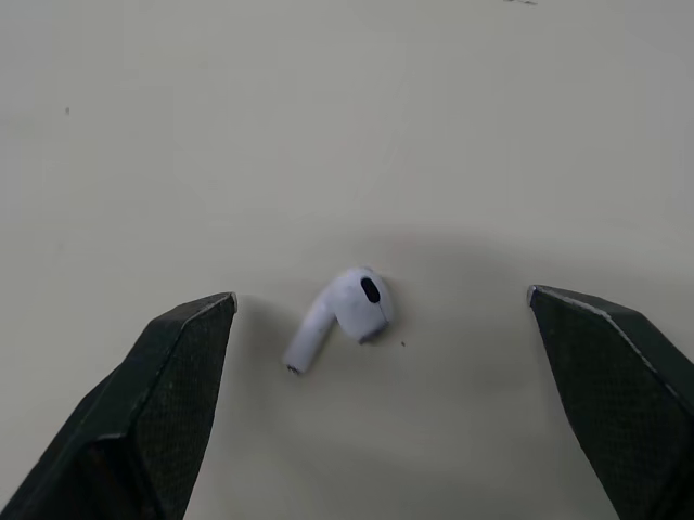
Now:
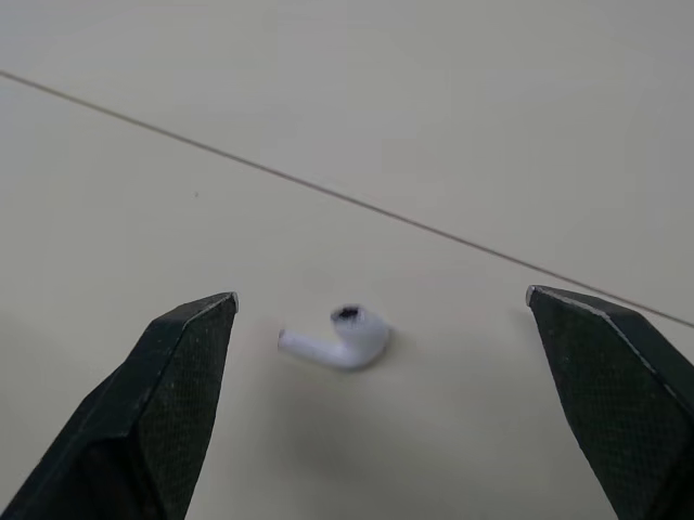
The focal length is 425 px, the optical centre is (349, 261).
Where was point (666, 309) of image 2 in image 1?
out of view
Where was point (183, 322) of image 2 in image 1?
on the gripper
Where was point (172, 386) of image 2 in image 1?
on the gripper
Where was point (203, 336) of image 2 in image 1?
on the gripper
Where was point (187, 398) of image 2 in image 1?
on the gripper
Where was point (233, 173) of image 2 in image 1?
out of view
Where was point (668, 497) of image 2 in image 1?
on the gripper
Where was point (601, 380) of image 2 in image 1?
on the gripper
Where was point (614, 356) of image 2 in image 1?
on the gripper
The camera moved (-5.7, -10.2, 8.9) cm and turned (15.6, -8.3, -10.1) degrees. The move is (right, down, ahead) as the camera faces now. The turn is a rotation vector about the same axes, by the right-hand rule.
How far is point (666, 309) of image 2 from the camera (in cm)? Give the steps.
Match in image 1: out of view, so can't triangulate
Estimated depth ≈ 11.6 cm
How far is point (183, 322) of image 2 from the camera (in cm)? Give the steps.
Match in image 1: it moves with the camera, so can't triangulate
Estimated depth ≈ 7.4 cm
